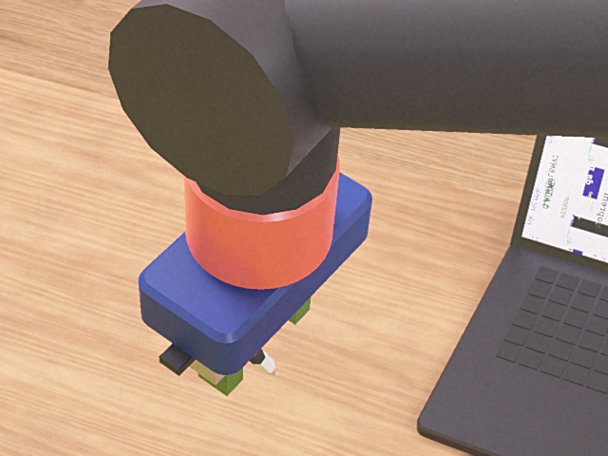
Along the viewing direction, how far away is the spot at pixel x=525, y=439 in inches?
38.8 in.
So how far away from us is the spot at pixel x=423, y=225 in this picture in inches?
46.2 in.
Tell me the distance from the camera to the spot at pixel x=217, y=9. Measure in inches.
18.3 in.
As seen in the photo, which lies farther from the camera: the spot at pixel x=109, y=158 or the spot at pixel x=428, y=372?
The spot at pixel x=109, y=158.
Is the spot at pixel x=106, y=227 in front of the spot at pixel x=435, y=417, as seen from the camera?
No.
